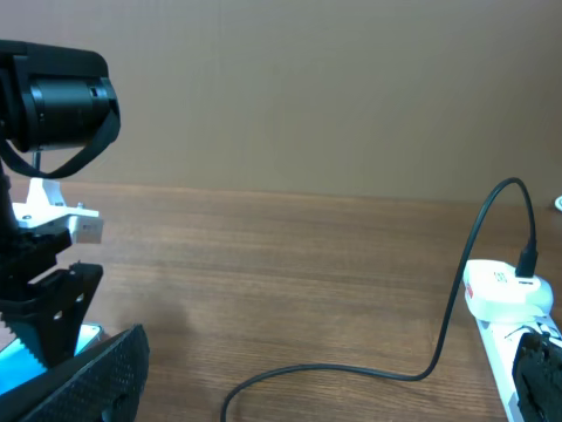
How far to the left or right of where the gripper is pointing is the phone at (12, 368)? Reply in plain English.
Answer:
Lining my fingers up with the phone at (12, 368) takes a sideways move of 25.8 centimetres left.
How much reach is still needed along the approach axis to get level with the phone at (12, 368)? Reply in plain English.
Answer:
Projected onto the approach axis, the distance from the fingertips to the phone at (12, 368) comes to 14.9 centimetres.
In the gripper's frame of reference, is the phone at (12, 368) up or down from the jaws' axis, and how much? Reply in plain English.
Answer:
For the arm to point straight at the phone at (12, 368), its up/down shift in the gripper's own frame is 17.1 centimetres down.
